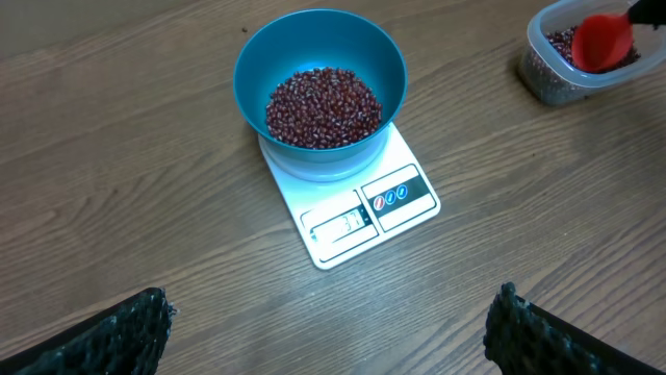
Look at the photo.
Prompt: how far is the blue bowl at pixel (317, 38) off the gripper line vertically in the hand cam
Give it in centimeters.
Response: 6 cm up

Prompt: Compute the distance along the gripper's forward axis from the finger tips to the blue bowl. Give it in centimeters.
Response: 34 cm

Prompt: pointing line of jaws within 4.5 cm of the white scale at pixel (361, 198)
(yes/no)
Response: no

Prompt: Does the blue bowl lie on the left-hand or right-hand side of the gripper?
Response: left

